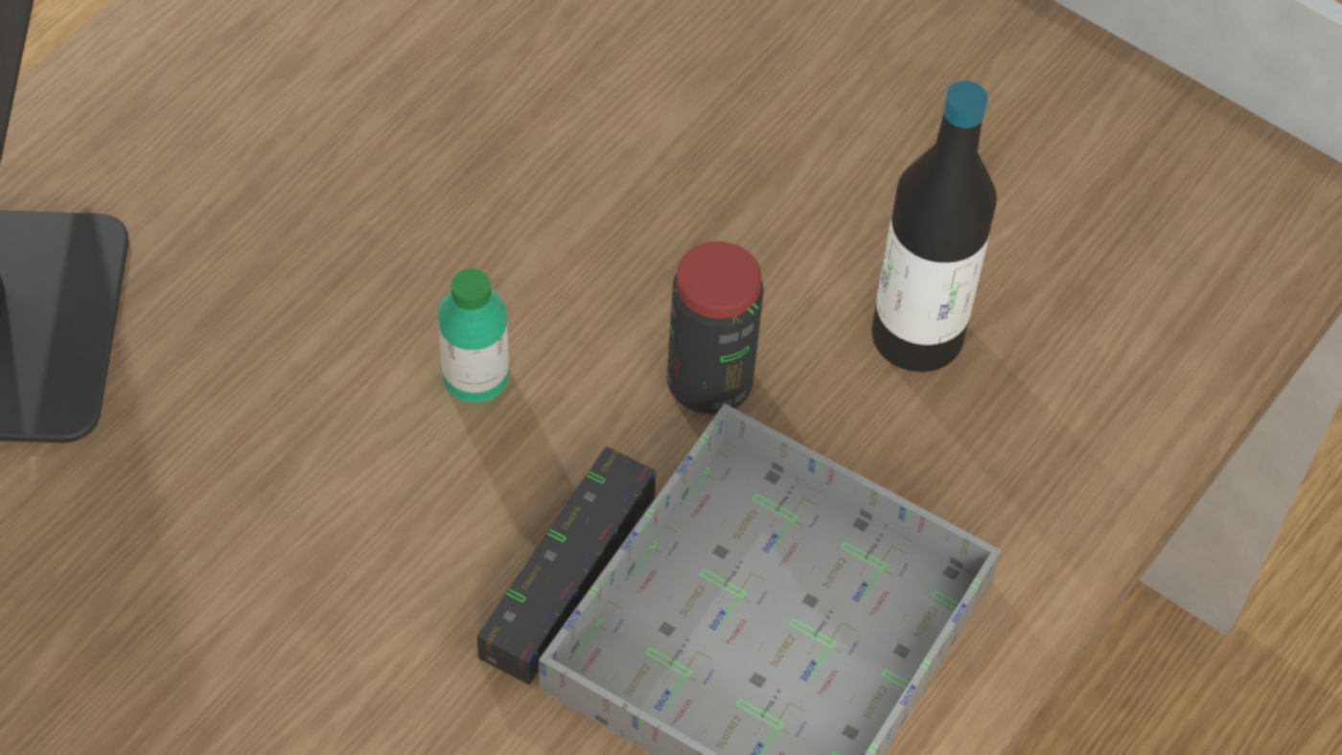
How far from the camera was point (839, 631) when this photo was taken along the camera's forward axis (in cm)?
189.5

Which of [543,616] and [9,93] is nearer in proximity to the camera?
[543,616]

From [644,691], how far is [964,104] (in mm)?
490

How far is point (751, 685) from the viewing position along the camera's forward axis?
1868 millimetres

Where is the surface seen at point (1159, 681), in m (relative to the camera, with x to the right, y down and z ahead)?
(0.536, 0.334, 2.758)

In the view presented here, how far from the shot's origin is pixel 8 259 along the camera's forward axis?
6.720 ft

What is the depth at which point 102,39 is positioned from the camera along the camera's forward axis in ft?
7.195

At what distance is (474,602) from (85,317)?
1.332 ft

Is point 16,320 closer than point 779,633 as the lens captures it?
No

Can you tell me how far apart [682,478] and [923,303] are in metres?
0.233

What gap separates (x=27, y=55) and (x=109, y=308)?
4.169ft

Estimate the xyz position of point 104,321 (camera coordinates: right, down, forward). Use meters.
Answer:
(-0.456, -0.045, 2.018)

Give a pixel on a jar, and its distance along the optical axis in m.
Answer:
(714, 327), 1.893 m

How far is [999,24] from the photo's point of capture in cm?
224.0

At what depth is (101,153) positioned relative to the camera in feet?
6.968

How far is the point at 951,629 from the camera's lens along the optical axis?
184.9cm

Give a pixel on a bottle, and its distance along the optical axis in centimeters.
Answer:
(937, 241), 188.5 centimeters

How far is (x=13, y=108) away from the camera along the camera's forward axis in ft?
7.045
